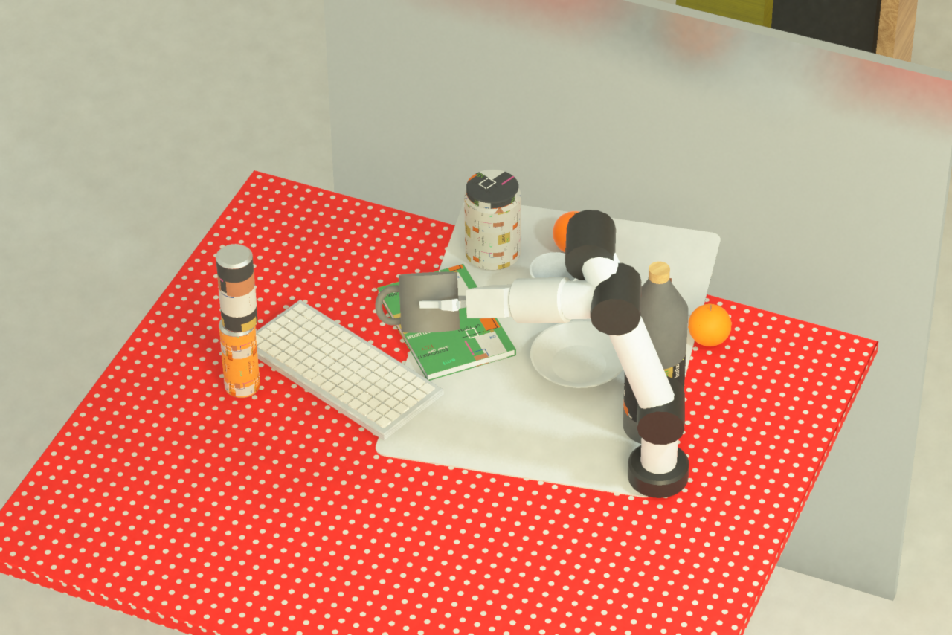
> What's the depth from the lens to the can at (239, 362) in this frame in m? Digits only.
4.40
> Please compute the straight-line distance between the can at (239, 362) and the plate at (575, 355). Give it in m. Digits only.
0.51
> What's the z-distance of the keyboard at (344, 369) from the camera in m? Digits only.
4.47
